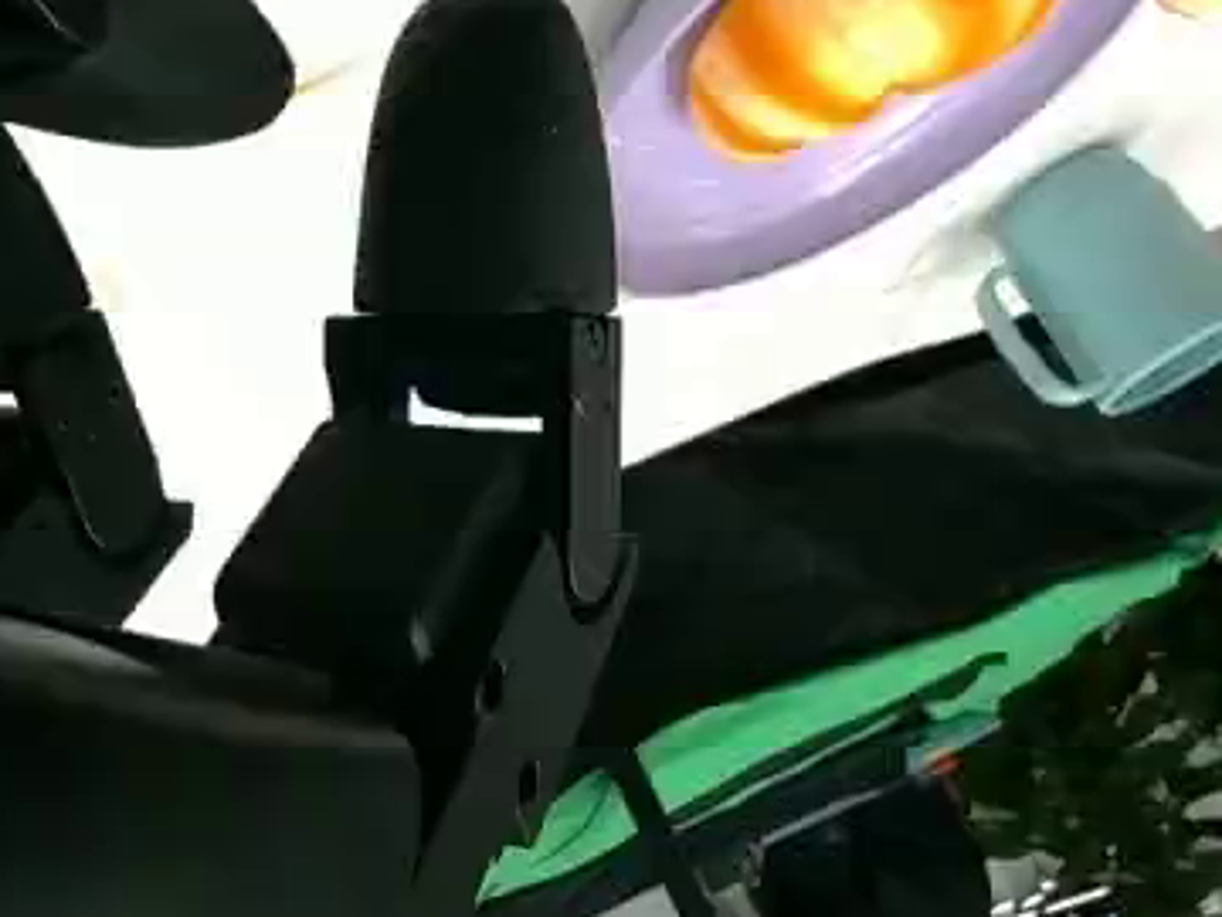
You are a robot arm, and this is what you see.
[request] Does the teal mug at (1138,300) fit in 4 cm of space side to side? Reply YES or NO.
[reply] NO.
